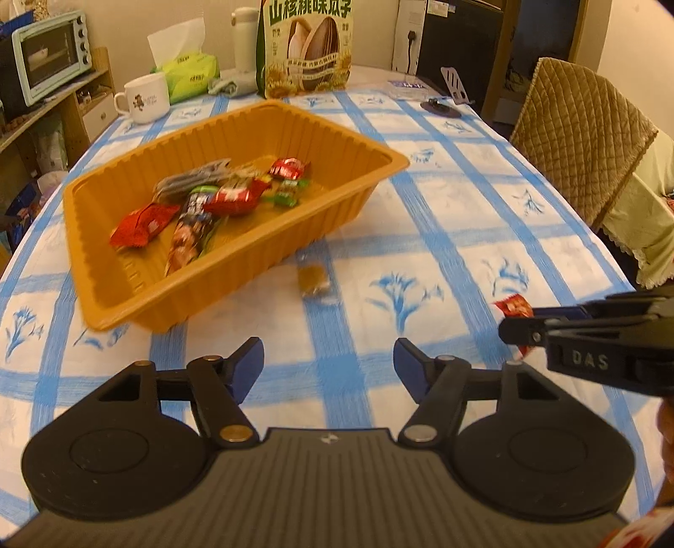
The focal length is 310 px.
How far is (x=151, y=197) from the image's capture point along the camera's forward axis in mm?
293

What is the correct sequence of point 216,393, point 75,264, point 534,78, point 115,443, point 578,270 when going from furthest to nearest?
point 534,78
point 578,270
point 75,264
point 216,393
point 115,443

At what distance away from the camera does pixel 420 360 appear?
0.352ft

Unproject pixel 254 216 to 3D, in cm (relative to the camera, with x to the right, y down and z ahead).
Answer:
(-7.1, -4.7, 29.1)

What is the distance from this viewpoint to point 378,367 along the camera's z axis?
0.654 ft

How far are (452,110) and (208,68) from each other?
526 mm

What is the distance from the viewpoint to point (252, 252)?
20.7 cm

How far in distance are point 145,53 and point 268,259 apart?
1.31 meters

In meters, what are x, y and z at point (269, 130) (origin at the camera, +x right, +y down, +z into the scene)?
(-0.072, -0.166, 0.353)

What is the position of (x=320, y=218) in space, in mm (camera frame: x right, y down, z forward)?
(-6, -37, 241)

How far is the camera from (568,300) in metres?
0.24

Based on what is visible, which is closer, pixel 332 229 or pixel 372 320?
pixel 372 320

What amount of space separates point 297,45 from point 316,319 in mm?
498

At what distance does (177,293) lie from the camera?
0.18 m

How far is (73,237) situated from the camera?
177 millimetres

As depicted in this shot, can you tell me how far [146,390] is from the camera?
0.231 feet

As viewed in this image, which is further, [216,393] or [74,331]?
[74,331]

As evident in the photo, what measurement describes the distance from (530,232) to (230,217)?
32.6 centimetres

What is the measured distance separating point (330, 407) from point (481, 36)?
1164 mm

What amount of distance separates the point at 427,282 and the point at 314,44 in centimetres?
49.2

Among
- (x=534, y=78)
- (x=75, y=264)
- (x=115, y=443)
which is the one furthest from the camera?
(x=534, y=78)

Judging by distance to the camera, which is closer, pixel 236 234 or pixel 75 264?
pixel 75 264

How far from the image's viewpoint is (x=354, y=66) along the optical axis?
760 mm
